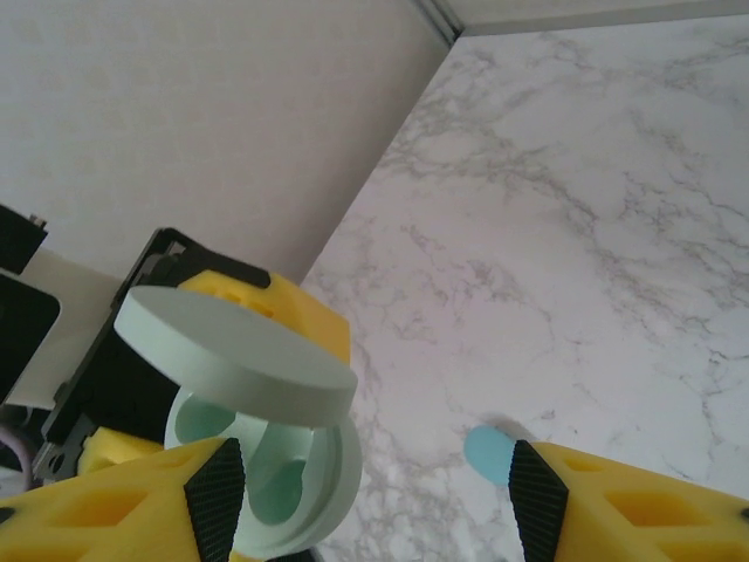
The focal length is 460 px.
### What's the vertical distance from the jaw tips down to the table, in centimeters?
The drop is 33.5 centimeters.

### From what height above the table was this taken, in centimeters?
It's 41.1 centimeters up.

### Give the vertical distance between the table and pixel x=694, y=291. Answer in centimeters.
It's 0.0 centimeters up.

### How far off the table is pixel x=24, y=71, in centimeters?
Its height is 43.5 centimeters.

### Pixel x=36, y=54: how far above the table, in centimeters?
It's 43.4 centimeters up.

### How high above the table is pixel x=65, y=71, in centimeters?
Its height is 40.5 centimeters.

